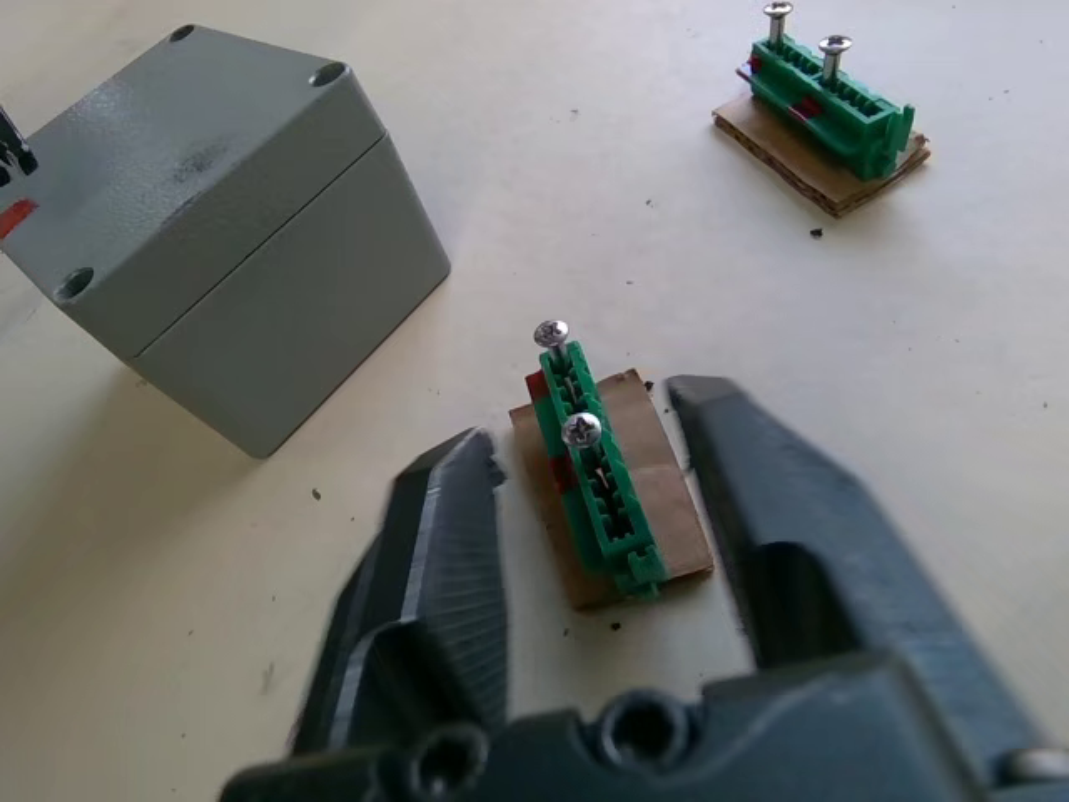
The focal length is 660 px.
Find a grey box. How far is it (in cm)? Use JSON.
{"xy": [227, 224], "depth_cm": 11.7}
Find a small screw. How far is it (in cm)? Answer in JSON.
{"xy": [832, 45], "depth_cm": 14.4}
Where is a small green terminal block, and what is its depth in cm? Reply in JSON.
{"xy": [607, 518], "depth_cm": 9.5}
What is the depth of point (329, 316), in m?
0.144
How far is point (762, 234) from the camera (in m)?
0.143
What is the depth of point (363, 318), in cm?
15.2
